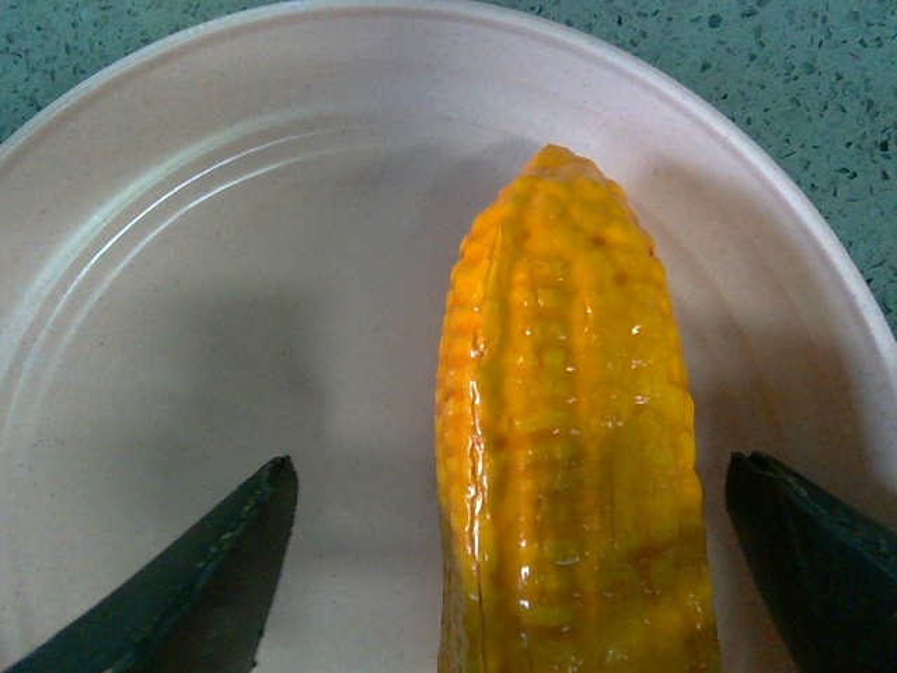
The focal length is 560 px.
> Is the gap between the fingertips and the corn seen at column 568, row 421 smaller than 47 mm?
Yes.
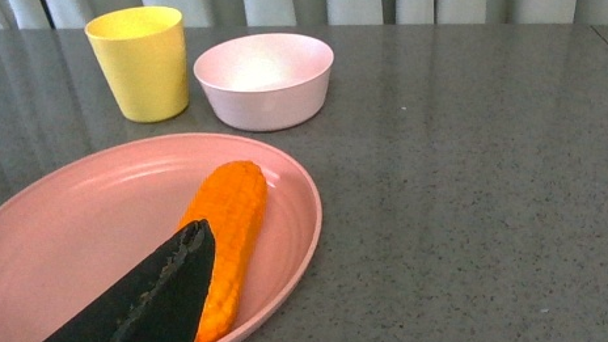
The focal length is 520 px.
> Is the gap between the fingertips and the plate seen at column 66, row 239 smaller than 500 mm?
Yes.
